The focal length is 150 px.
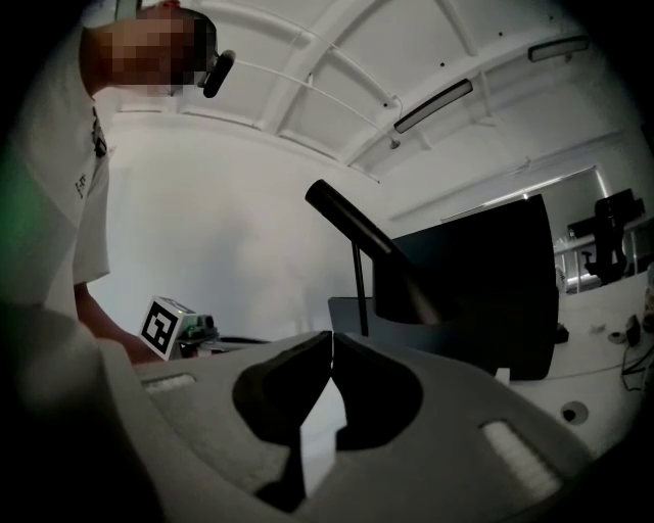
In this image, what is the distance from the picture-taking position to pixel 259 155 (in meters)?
1.855

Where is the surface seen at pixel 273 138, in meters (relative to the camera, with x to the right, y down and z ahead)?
(-0.889, -1.951, 2.070)

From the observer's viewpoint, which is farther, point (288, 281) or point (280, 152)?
point (280, 152)

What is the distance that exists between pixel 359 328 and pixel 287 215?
1.637m

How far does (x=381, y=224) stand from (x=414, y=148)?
185.7 centimetres

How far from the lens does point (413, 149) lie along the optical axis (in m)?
2.676

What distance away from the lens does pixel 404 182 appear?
3074mm

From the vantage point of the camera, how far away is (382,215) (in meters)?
3.131

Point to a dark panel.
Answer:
(491, 286)

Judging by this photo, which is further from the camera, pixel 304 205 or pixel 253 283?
pixel 304 205

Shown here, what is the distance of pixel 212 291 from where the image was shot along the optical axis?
1212 mm

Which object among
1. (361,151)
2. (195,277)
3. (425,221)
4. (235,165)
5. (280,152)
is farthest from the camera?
(425,221)

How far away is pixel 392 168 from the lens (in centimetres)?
325.4

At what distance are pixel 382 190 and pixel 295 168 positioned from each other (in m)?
2.287

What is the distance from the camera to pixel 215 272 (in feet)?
4.158

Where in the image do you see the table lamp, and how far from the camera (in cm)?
[373,250], 23.0 cm

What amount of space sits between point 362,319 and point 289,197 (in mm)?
2015

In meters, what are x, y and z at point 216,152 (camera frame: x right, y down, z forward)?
(-1.445, -1.365, 1.507)

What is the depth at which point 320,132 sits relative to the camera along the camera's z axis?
2.270m
